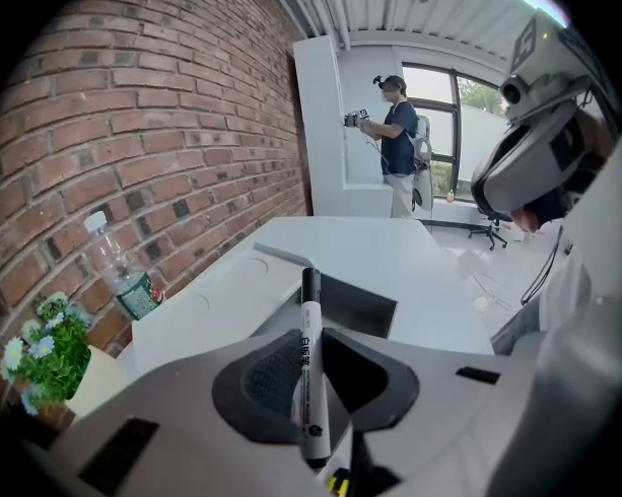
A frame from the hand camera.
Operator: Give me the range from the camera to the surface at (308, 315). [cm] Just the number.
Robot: 11.7
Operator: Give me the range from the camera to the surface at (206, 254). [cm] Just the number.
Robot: 39.5
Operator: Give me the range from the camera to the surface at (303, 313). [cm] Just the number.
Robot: 11.8
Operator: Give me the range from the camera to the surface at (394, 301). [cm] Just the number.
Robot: 16.1
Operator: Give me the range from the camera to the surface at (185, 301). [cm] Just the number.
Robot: 16.6
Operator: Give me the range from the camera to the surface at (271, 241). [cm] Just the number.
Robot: 46.8
